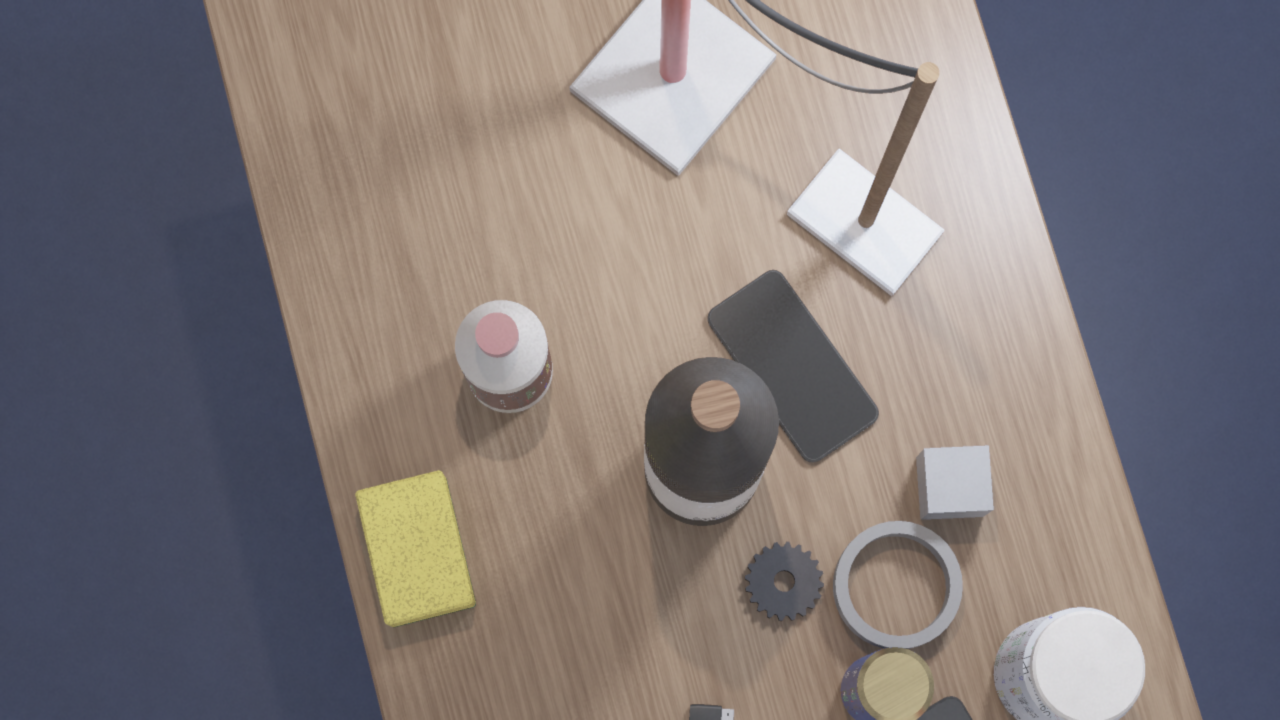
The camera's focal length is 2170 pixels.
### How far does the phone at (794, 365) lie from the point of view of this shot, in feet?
~5.4 feet

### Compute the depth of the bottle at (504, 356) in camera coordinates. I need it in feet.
~5.0 feet

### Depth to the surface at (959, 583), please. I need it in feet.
~5.3 feet

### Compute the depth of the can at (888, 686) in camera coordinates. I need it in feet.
~4.9 feet

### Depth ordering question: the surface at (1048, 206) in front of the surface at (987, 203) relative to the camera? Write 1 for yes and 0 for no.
0

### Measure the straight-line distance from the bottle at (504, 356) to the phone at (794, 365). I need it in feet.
~0.8 feet

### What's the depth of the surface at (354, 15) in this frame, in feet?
~5.6 feet

